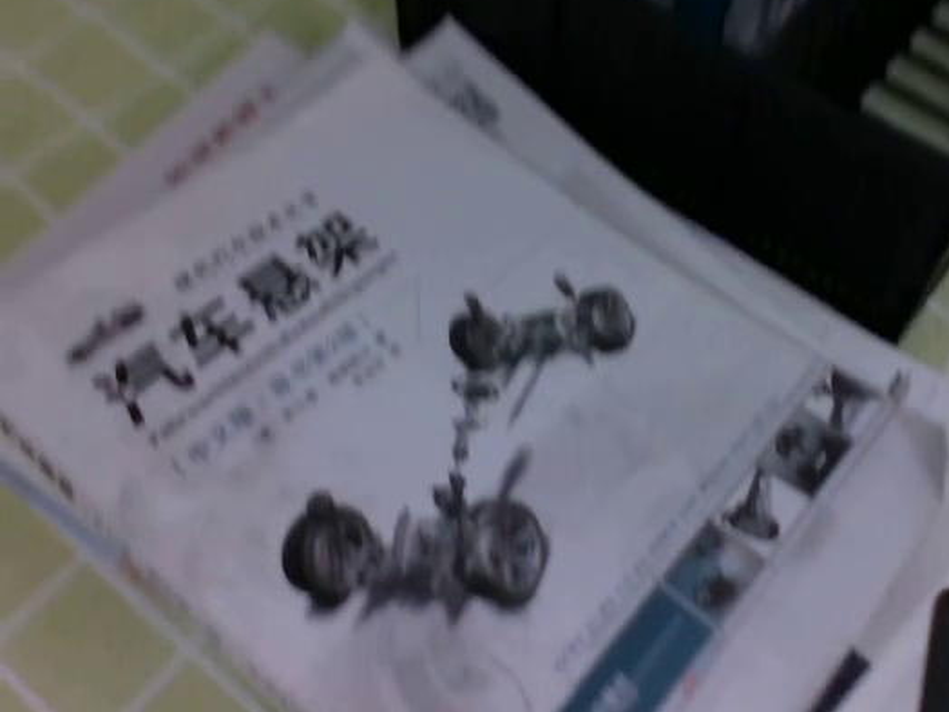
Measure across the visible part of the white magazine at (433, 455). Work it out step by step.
Physical size ~ 25.8 cm
Edge pixels: (94, 243), (812, 693)
Apparent size = sqrt((812 - 94)**2 + (693 - 243)**2) = 847 px
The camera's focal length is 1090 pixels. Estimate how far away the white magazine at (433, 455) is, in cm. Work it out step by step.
Depth = focal length * physical size / apparent size = 1090 * 25.8 / 847 = 33.2 cm
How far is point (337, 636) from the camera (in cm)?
29.2
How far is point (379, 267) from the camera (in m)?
0.361
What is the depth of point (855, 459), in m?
0.335
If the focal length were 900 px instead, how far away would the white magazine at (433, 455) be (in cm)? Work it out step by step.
Depth = focal length * physical size / apparent size = 900 * 25.8 / 847 = 27.4 cm
